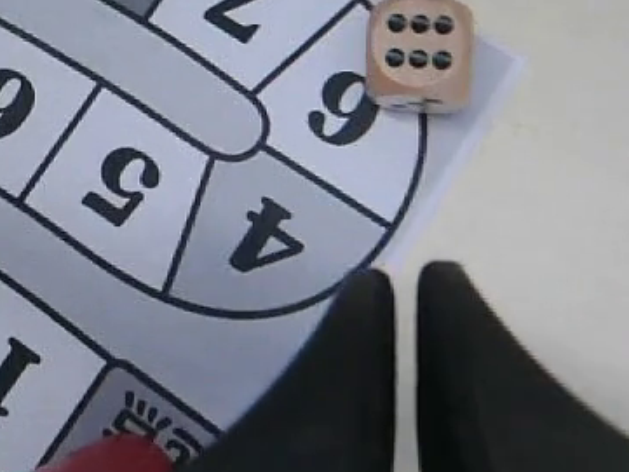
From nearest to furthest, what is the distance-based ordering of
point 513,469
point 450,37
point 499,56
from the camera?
1. point 513,469
2. point 450,37
3. point 499,56

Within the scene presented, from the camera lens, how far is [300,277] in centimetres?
26.1

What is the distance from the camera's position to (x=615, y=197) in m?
0.248

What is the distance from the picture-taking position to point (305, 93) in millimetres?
264

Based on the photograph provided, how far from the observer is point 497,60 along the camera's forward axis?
255 mm

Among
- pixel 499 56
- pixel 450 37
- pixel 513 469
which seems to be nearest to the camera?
pixel 513 469

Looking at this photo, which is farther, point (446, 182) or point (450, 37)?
point (446, 182)

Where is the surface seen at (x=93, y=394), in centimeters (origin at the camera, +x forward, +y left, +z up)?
(26.8, 6.5, -4.6)

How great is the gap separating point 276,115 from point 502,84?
7.0 centimetres

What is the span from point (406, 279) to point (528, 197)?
44 millimetres

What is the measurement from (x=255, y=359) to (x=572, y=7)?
14.3cm

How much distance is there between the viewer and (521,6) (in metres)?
0.255

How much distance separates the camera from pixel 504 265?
0.827 ft

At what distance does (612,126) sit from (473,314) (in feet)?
0.561

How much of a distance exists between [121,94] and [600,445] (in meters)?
0.226

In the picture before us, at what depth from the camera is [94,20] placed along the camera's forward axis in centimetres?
27.5

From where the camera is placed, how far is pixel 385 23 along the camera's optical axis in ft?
0.758

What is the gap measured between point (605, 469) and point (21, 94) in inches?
9.76

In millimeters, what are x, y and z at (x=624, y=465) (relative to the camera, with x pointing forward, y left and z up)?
(68, -24, -18)

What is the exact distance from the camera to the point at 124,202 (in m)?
0.271

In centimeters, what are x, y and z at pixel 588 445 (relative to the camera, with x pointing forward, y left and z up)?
(7.2, -2.2, -1.7)

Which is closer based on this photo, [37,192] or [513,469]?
[513,469]

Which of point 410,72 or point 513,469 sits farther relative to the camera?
point 410,72
